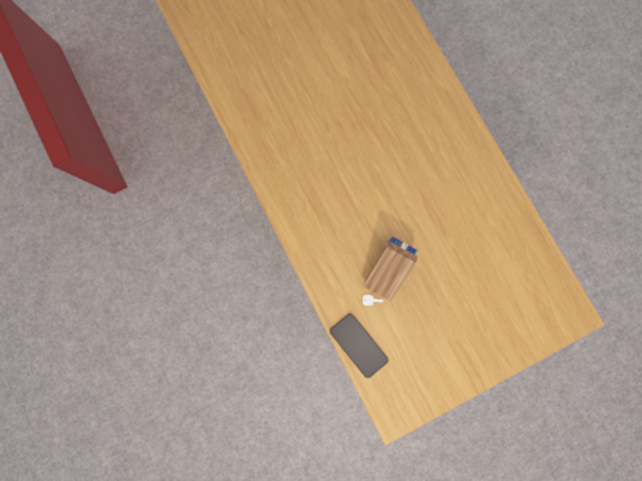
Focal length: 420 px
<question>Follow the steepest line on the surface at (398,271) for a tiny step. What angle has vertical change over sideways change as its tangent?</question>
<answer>36 degrees</answer>
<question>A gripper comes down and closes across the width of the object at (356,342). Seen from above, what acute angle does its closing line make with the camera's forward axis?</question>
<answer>51 degrees</answer>
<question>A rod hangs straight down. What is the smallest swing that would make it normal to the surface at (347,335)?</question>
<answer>0 degrees</answer>
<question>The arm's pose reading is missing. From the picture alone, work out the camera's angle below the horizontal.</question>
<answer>83 degrees</answer>
